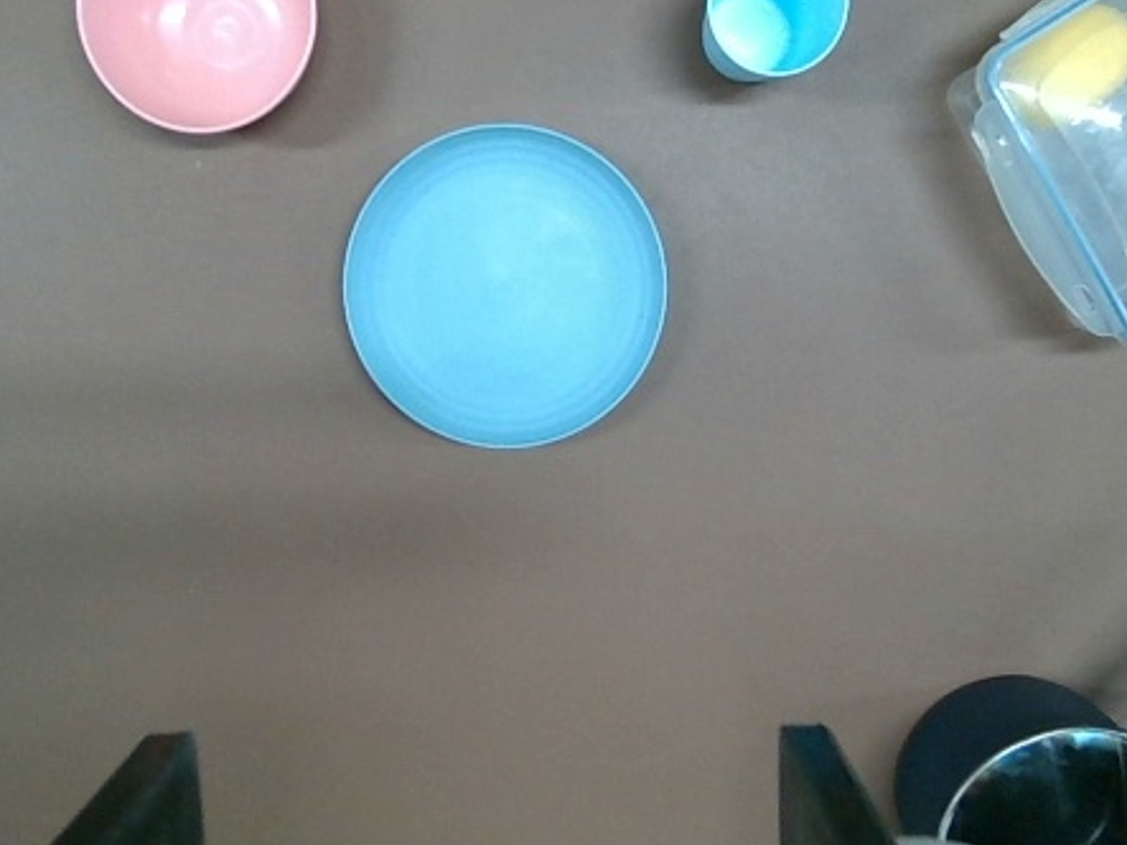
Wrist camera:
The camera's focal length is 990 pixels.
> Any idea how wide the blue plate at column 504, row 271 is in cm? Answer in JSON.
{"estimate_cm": 19.9}
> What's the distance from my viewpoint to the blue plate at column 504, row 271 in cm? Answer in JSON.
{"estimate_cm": 62.0}
